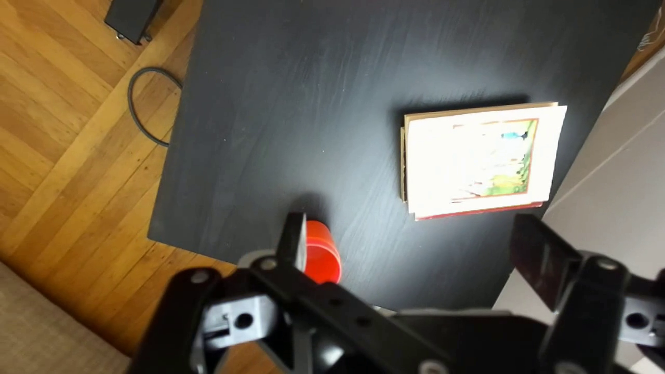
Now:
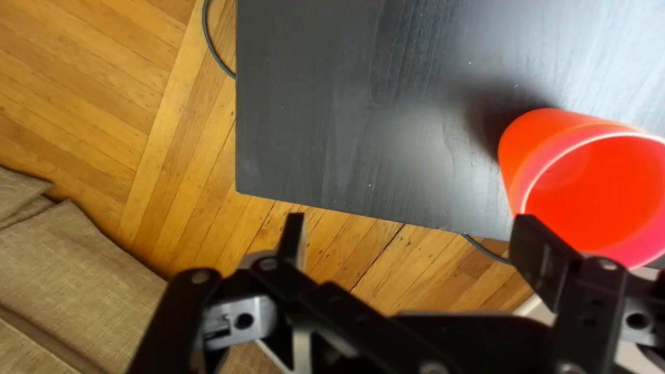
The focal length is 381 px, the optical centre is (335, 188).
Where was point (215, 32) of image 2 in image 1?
[137, 98]
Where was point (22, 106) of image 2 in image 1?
out of view
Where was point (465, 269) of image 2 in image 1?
hidden
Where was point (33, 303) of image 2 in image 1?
out of view
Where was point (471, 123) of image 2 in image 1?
[282, 221]
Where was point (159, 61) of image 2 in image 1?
[81, 108]
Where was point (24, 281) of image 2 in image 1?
out of view
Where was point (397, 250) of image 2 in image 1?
hidden
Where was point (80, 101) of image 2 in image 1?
out of view
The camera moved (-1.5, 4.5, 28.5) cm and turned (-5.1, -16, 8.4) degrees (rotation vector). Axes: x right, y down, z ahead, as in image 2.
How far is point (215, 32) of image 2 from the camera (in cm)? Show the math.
In image 1: (137, 98)
Lens distortion: small
With the camera's turn undone = (137, 98) rotated by (5.1, 16, -8.4) degrees = (243, 93)
Parallax in y = 93 - 32 = 61 px
Pixels from centre = 93 - 188 = -95 px
Depth = (focal length * move down - pixels from centre * move ahead) / parallax = (381 * 4.5 - (-95) * 28.5) / 61 = (1714.5 - (-2707.5)) / 61 = 4422 / 61 = 72.5 cm
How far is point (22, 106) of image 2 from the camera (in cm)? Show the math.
In image 1: out of view, so can't triangulate
Depth ≈ 87.3 cm
